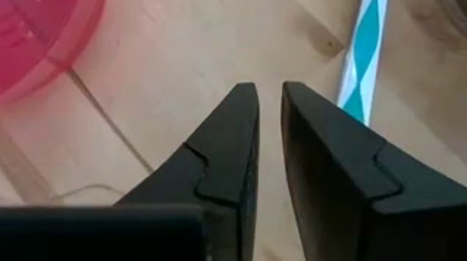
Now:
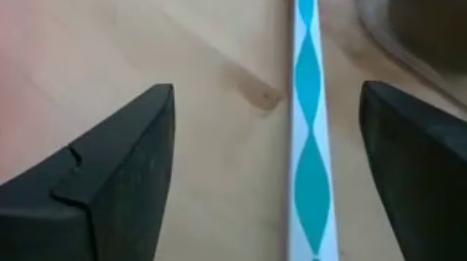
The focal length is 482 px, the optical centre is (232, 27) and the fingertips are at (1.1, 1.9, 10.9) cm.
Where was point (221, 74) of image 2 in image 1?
[294, 19]
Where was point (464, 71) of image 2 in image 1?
out of view
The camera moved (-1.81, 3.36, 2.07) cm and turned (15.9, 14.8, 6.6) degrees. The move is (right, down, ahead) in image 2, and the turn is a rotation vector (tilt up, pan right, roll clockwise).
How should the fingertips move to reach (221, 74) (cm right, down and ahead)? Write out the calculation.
Same point in image 1: (294, 19)
Lens distortion: small
Corrected for the turn = (294, 19) rotated by (-15.9, -14.8, -6.6) degrees = (175, 156)
Disparity in y = 156 - 74 = 82 px
Pixels from centre = 156 - 27 = 129 px
Depth = (focal length * move down - pixels from centre * move ahead) / disparity = (482 * 3.36 - 129 * 2.07) / 82 = (1619.52 - 267.03) / 82 = 1352.49 / 82 = 16.5 cm
Right of the camera = (x - centre x) * depth / focal length = (221 - 232) * 16.5 / 482 = -0.4 cm
Down from the camera = (y - centre y) * depth / focal length = (74 - 27) * 16.5 / 482 = 1.6 cm
From the fingertips = (right, down, depth) - fingertips = (-0.4, 1.6, 16.5) - (1.1, 1.9, 10.9) = (-1.5, -0.3, 5.6) cm
Between the fingers? no
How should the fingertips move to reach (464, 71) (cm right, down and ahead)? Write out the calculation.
Same point in image 1: out of view, so can't triangulate
Estimated depth ≈ 15.6 cm
Right of the camera = (x - centre x) * depth / focal length = (464 - 232) * 15.6 / 482 = 7.5 cm
Down from the camera = (y - centre y) * depth / focal length = (71 - 27) * 15.6 / 482 = 1.4 cm
From the fingertips = (right, down, depth) - fingertips = (7.5, 1.4, 15.6) - (1.1, 1.9, 10.9) = (6.4, -0.5, 4.7) cm
Between the fingers? no
